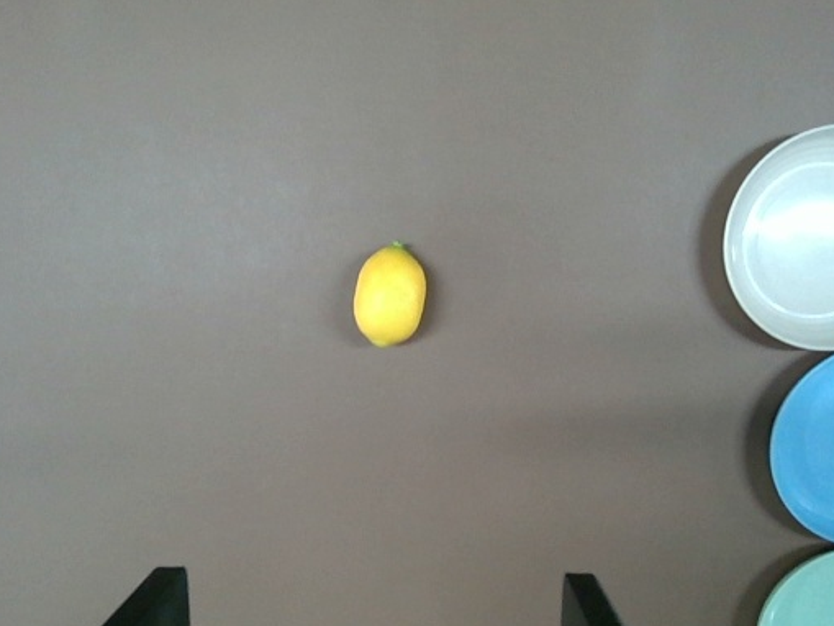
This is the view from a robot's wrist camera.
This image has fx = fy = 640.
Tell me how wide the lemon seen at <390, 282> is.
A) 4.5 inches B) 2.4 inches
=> B
